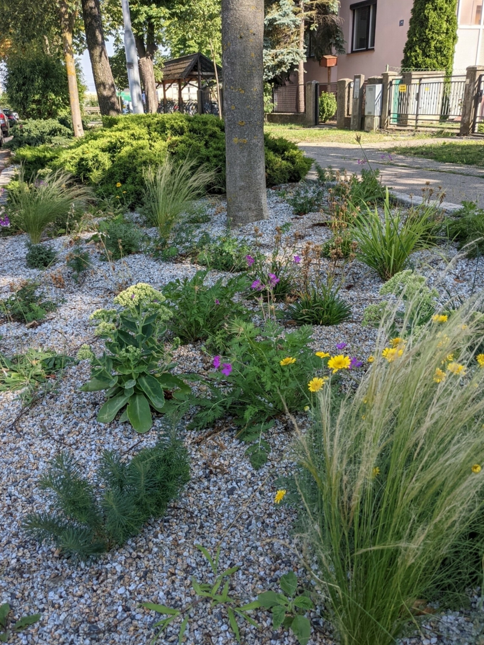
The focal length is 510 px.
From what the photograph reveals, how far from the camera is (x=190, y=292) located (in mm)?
3028

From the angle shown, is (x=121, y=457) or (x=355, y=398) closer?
(x=355, y=398)

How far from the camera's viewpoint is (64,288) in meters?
4.22

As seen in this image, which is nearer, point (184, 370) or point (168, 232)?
point (184, 370)

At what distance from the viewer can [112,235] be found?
4639 millimetres

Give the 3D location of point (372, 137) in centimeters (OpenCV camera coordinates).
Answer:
(378, -536, 1467)

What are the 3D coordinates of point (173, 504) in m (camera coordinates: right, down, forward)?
(-0.27, 0.72, 2.01)

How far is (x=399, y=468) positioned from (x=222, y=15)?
4.80 meters

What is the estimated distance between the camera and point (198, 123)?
23.7 ft

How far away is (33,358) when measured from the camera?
2.93m

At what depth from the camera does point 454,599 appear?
1.47 meters

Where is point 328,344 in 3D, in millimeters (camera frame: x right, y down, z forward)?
(496, 128, 2915)

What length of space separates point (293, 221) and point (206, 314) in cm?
270

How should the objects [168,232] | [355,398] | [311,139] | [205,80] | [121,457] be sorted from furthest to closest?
[205,80] > [311,139] > [168,232] > [121,457] > [355,398]

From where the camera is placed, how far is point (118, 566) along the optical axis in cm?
176

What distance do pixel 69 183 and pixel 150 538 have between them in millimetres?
6351

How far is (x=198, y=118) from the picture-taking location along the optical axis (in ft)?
24.2

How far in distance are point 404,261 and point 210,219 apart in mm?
2653

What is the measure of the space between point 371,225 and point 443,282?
65 cm

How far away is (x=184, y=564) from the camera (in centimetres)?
175

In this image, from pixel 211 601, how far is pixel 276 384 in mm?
864

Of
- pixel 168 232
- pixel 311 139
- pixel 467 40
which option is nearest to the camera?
pixel 168 232

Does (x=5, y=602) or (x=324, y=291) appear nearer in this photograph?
(x=5, y=602)
